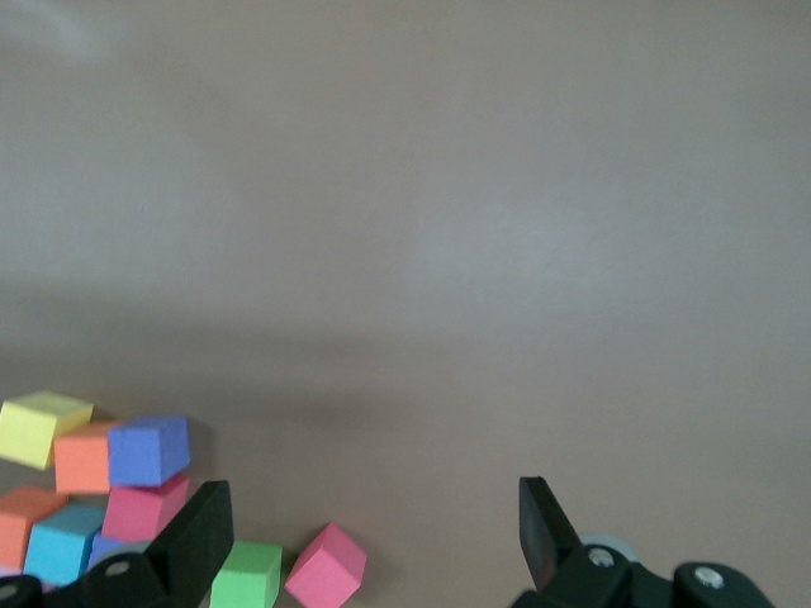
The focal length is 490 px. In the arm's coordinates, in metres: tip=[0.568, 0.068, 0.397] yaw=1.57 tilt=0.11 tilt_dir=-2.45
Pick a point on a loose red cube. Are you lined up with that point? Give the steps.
Loose red cube: at (326, 566)
Where the gripper would land: (421, 347)
Gap right in the picture: about -0.104 m
Gap up in the picture: about -0.229 m
Picture right, in the arm's axes = (cos(yaw), sin(yaw)) = (cos(1.57), sin(1.57)) = (0.001, 1.000)
Picture up, in the arm's axes = (-sin(yaw), cos(yaw)) = (-1.000, 0.001)
Move = gap right * picture right + gap up * picture up = -0.104 * (0.001, 1.000) + (-0.229) * (-1.000, 0.001) = (0.229, -0.104) m
Goal = tip + move = (0.568, 0.068) + (0.229, -0.104) = (0.797, -0.036) m
Distance to move = sqrt(0.229^2 + (-0.104)^2) = 0.252 m
Lined up (within 0.02 m)? 0.252 >= 0.02, so no
